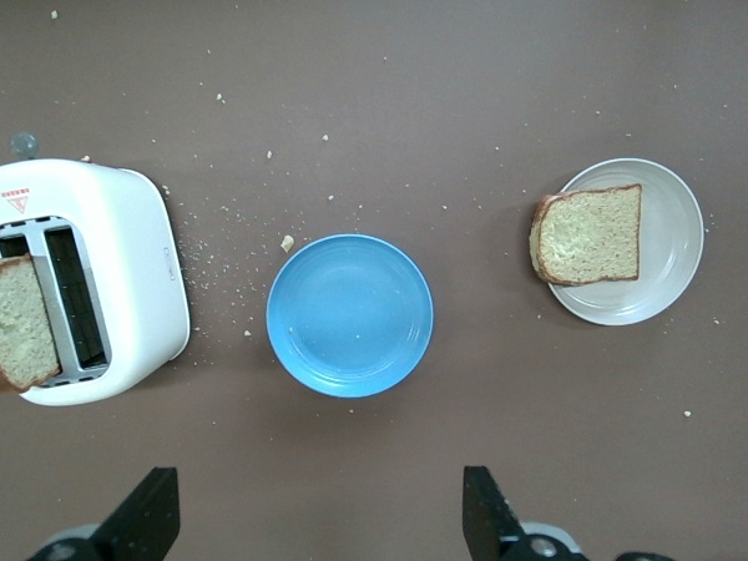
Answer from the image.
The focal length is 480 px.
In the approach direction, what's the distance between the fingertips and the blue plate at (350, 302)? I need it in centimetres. 43.1 cm.
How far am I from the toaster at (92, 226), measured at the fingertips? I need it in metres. It's 0.354 m.
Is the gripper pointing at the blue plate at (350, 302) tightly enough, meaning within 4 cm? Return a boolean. true
